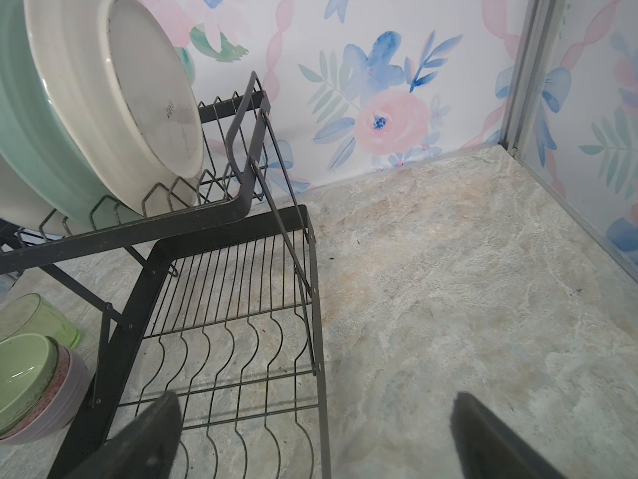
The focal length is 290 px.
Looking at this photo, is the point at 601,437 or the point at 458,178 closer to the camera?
the point at 601,437

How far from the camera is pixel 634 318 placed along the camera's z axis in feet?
1.033

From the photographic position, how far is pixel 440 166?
564mm

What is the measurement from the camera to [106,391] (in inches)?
13.92

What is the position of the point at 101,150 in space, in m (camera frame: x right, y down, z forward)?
(-0.137, -0.053, 0.180)

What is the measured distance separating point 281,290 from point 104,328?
233 millimetres

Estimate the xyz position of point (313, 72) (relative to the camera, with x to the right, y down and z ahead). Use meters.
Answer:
(-0.010, -0.269, 0.496)

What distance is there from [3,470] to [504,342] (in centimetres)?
66.1

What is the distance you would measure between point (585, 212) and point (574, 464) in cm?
37.0

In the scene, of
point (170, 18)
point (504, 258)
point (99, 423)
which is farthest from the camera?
point (170, 18)

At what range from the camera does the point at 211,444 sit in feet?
1.024

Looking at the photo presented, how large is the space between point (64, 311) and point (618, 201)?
94.4cm

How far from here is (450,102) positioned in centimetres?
54.6

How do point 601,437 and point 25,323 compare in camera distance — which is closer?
point 601,437

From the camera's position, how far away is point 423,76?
0.512 m

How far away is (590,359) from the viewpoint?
29.9cm

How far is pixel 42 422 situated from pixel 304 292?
1.157ft

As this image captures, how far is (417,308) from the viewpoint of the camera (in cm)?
38.1

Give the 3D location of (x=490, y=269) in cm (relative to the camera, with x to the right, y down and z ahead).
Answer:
(23.6, 4.0, 39.4)

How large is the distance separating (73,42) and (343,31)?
401mm

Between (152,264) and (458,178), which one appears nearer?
(152,264)

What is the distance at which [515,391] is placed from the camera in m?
0.293

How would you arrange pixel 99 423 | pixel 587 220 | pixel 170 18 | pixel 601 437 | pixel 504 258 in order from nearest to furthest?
1. pixel 601 437
2. pixel 99 423
3. pixel 504 258
4. pixel 170 18
5. pixel 587 220
